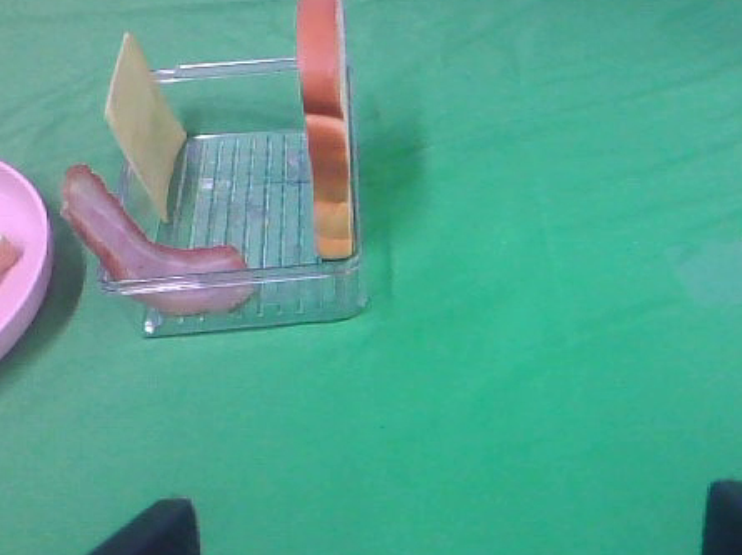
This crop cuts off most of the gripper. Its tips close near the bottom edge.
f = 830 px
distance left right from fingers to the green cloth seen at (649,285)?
Right 12.5 cm.

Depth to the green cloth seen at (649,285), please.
47.1 cm.

